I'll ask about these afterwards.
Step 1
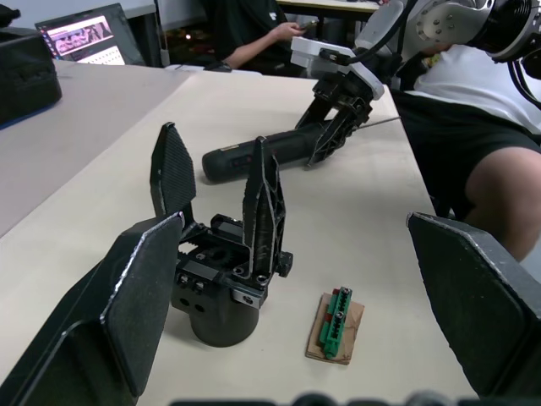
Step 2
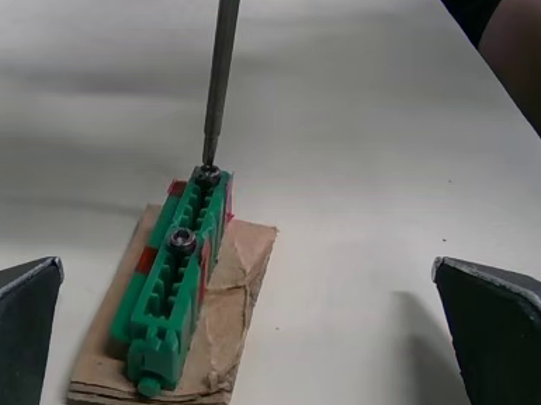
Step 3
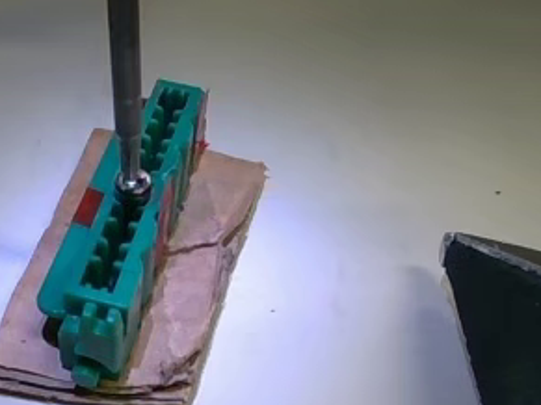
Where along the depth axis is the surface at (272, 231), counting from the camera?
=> Looks like 12.0 cm.
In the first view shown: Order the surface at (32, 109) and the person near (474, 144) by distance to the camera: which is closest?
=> Closer: the surface at (32, 109)
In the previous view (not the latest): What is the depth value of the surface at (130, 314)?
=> I'd estimate 9.1 cm.
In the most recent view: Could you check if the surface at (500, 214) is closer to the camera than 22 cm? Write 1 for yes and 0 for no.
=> 1
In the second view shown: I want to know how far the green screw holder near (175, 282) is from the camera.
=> The depth is 9.5 cm.
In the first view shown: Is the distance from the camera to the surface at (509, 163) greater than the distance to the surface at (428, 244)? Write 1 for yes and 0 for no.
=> 1
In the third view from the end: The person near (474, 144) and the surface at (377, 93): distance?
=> I'd say 54.2 cm.
